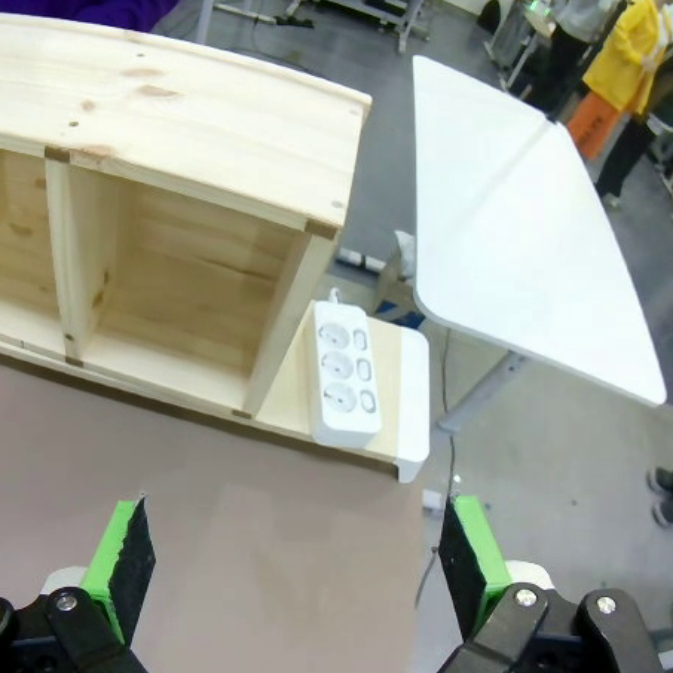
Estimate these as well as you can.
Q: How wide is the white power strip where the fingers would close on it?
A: roughly 7.3 centimeters
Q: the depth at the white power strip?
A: roughly 59.6 centimeters
